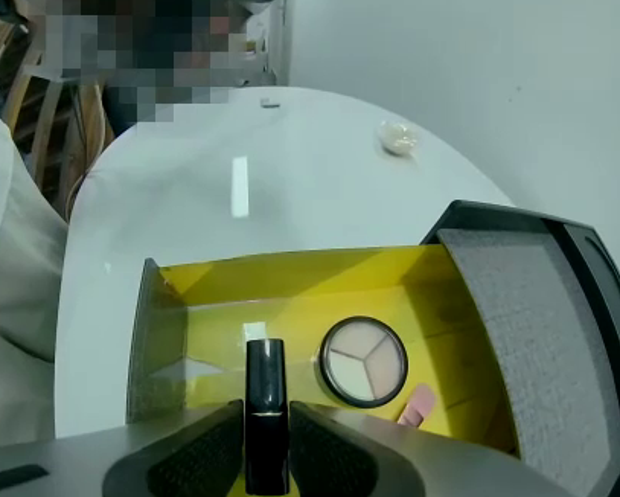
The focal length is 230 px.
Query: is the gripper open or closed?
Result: it's closed around something between its fingers.
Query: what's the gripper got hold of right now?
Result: a shiny black tube
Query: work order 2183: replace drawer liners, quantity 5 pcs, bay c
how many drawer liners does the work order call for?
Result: 5 pcs
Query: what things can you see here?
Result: there's a white table, a box with a yellow inside, a round three-part palette, a black tube, a small pink item and a small clear-ish lump on the table.
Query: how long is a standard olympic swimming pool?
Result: an olympic pool is 50 metres long.
Query: How far from the black makeup tube at (264,409) is the spot at (241,136) (centimetres)? Format: JSON
Result: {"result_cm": 31.1}
